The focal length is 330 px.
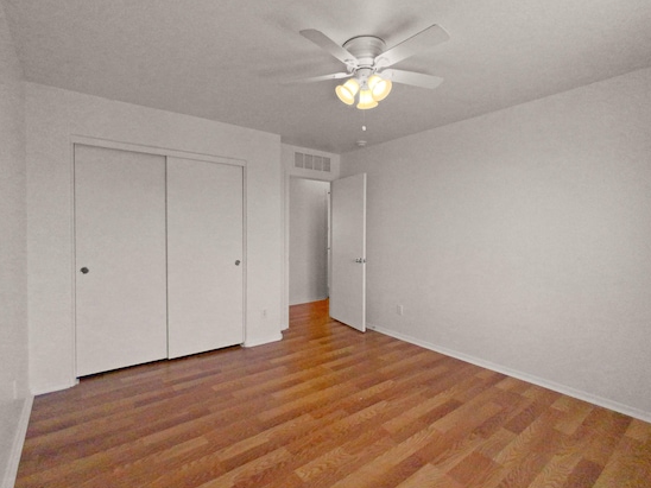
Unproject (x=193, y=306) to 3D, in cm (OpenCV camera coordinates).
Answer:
(-138, 66, 345)

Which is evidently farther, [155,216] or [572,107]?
[155,216]

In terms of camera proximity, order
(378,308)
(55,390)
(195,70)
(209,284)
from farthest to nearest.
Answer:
(378,308) > (209,284) > (55,390) > (195,70)

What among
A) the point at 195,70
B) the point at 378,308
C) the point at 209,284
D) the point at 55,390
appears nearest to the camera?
the point at 195,70

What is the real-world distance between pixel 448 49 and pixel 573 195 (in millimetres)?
1601

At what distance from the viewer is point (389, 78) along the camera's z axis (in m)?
2.03

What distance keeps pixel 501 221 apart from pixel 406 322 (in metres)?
1.64

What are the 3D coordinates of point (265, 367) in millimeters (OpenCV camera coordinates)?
(-580, 1199, 3208)

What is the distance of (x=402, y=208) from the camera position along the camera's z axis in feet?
13.1

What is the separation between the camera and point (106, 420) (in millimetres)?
2331

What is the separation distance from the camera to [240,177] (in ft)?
12.1

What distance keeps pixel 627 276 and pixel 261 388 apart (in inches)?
116

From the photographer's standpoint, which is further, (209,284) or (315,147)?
(315,147)

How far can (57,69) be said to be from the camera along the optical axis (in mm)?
2343

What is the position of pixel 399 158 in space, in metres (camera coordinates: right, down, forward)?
(0.92, -1.06, 3.99)

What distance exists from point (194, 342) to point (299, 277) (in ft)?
8.71

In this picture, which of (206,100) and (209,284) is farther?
(209,284)

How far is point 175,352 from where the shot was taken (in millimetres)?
3383

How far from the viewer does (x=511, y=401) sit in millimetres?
2556

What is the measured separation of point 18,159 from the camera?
226 centimetres

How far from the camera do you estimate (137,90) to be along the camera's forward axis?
2.69 meters

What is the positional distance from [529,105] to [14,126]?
3926 mm

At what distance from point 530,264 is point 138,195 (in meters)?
3.68
